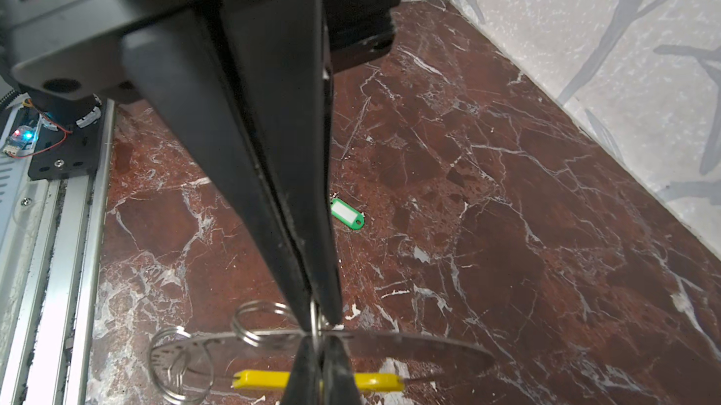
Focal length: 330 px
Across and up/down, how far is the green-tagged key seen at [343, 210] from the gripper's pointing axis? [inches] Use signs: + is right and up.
[+1.4, -5.7]

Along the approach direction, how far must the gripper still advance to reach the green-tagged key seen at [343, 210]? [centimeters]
27.2

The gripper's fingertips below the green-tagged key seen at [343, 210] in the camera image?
yes

